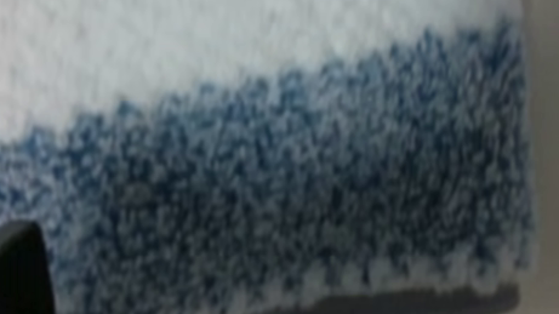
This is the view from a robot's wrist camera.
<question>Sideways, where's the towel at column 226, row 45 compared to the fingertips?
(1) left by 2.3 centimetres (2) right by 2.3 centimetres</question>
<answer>1</answer>
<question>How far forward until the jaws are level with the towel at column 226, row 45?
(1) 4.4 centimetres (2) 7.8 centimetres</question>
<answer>1</answer>
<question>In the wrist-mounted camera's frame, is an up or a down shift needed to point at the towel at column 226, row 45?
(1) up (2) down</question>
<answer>1</answer>
